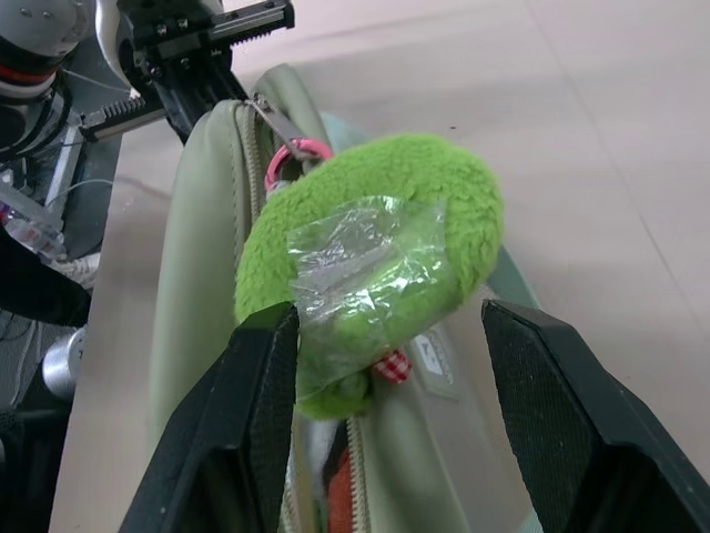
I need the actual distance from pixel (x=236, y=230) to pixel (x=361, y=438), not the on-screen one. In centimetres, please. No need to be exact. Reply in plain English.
Measured point to point, pixel (x=236, y=230) and pixel (x=361, y=438) are 7 centimetres apart.
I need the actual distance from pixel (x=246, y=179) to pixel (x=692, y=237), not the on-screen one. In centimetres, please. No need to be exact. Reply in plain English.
Measured point to point, pixel (x=246, y=179) and pixel (x=692, y=237) are 26 centimetres apart.
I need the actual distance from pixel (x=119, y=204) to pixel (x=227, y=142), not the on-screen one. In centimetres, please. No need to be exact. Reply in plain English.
Measured point to point, pixel (x=119, y=204) and pixel (x=227, y=142) are 29 centimetres apart.
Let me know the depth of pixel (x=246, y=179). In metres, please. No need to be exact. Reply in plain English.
Pixel (x=246, y=179) lies at roughly 0.13 metres from the camera.
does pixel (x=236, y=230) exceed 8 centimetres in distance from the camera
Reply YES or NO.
YES.
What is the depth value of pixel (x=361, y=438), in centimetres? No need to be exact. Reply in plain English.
The range from the camera to pixel (x=361, y=438) is 11 centimetres.
